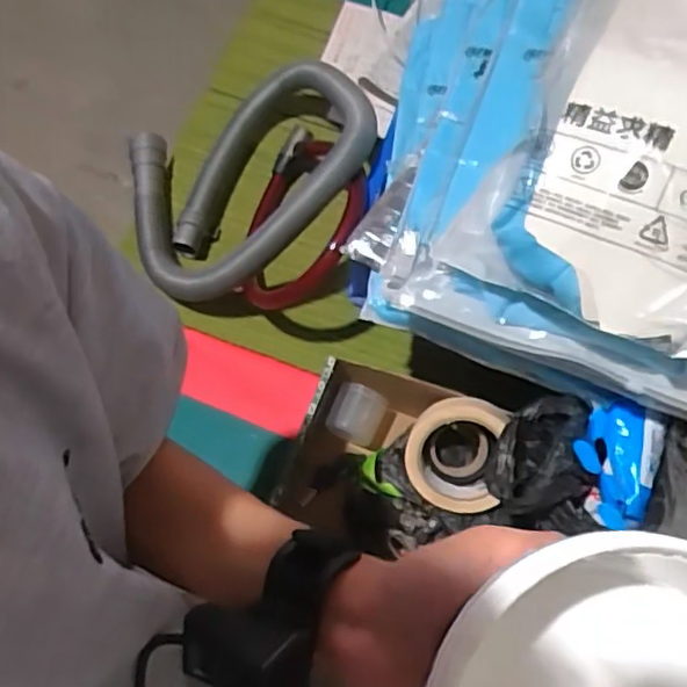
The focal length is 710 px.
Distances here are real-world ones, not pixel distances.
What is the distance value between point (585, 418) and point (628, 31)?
11.72 inches

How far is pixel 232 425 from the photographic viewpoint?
0.751m

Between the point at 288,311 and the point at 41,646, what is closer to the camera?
the point at 41,646

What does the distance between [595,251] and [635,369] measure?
4.33 inches

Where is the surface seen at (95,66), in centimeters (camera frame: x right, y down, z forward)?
(-63.3, -70.8, 181.1)

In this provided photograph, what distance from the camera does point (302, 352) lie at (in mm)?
776

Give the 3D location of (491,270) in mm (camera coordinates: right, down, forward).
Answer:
(110, -54, 529)

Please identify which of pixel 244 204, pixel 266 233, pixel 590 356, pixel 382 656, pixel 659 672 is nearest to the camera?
pixel 659 672

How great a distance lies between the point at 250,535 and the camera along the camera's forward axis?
0.377m

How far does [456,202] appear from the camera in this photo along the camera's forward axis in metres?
0.547

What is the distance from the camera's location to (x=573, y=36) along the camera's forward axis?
21.23 inches

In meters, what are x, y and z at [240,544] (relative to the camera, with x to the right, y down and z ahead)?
(-0.054, 0.107, 0.375)

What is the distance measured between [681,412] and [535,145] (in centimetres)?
23.5

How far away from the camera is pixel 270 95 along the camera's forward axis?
0.874 meters

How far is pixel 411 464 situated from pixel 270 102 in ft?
1.609

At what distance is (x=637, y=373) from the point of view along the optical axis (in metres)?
0.533

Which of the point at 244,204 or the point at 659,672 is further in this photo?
the point at 244,204

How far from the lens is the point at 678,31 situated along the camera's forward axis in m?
0.524

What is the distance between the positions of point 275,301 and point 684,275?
1.283 ft

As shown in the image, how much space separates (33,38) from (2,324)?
185.2cm

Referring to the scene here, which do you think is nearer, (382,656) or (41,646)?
(41,646)

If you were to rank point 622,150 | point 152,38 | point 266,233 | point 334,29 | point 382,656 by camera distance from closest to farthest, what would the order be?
point 382,656
point 622,150
point 266,233
point 334,29
point 152,38

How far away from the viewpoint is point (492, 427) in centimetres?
61.9
